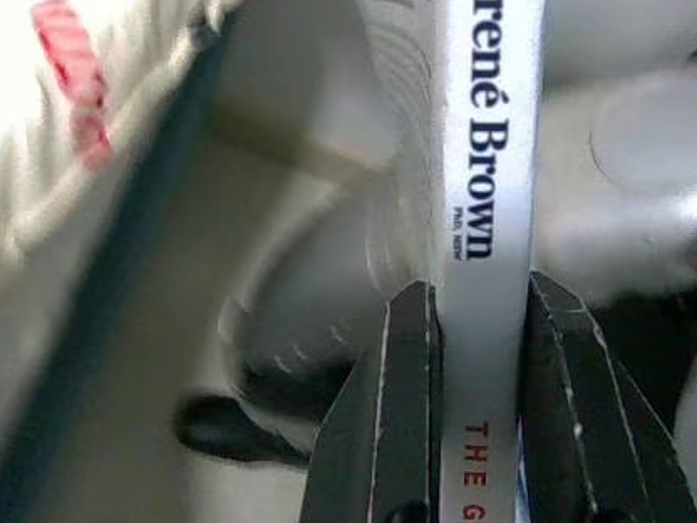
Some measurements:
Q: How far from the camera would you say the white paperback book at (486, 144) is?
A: The depth of the white paperback book at (486, 144) is 3.2 in.
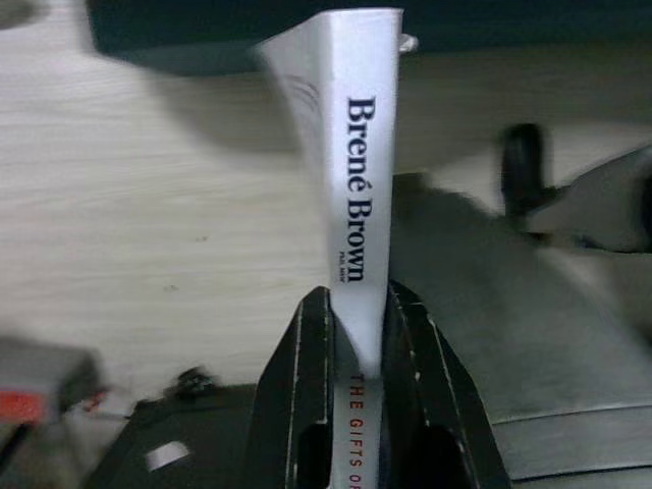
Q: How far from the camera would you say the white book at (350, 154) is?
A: The depth of the white book at (350, 154) is 3.0 in.
